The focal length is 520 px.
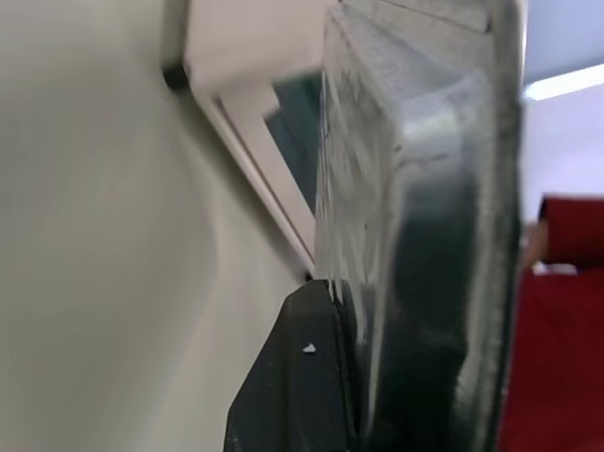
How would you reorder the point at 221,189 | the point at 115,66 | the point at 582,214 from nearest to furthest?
the point at 115,66
the point at 221,189
the point at 582,214

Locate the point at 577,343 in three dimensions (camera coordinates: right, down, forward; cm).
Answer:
(44.6, 19.2, 84.6)

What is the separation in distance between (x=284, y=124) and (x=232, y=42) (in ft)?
0.191

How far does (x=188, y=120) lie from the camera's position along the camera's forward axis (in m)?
0.320

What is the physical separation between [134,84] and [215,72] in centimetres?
4.1

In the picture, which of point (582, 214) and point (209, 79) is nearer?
point (209, 79)

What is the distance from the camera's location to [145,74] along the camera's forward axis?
0.904 ft

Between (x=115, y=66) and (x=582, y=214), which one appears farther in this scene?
(x=582, y=214)

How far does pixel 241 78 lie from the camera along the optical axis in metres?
0.275

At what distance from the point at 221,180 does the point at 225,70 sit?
0.094 meters

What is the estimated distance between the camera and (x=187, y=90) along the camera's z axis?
31.6cm

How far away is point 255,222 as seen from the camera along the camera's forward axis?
40.5cm

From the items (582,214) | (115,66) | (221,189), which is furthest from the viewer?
(582,214)

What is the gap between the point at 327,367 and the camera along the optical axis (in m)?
0.066

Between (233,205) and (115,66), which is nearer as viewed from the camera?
(115,66)

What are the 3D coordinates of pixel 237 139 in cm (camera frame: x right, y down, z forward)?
(-3.8, -5.1, 31.1)

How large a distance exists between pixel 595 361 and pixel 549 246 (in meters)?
0.201

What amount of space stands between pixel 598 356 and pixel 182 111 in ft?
2.657

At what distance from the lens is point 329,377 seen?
0.065 m

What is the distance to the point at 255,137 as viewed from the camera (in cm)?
31.1

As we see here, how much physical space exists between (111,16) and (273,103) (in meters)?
0.092

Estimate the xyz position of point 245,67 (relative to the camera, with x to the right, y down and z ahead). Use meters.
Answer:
(-0.029, -0.081, 0.269)

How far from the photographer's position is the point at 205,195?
31.9 centimetres
